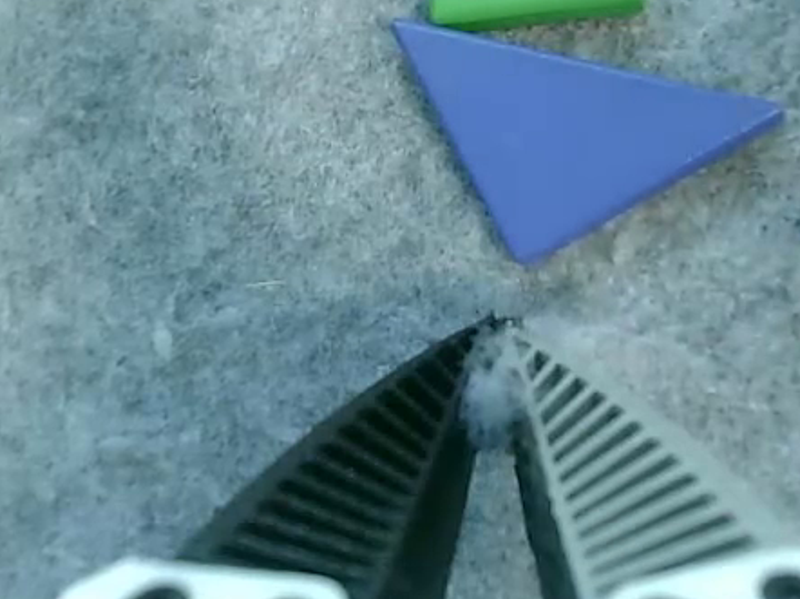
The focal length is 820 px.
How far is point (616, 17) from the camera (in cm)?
13.5
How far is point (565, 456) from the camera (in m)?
0.095
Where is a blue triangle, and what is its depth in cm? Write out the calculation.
Position in the image: (561, 138)
Edges: (547, 253), (590, 64)
Size in pixels = √((590 − 547)² + (253 − 64)²) = 194 px
Actual size ≈ 3.0 cm
Distance from the camera = focal length × actual size ÷ size in pixels = 820 × 3.0 ÷ 194 = 12.7 cm
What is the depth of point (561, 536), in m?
0.084
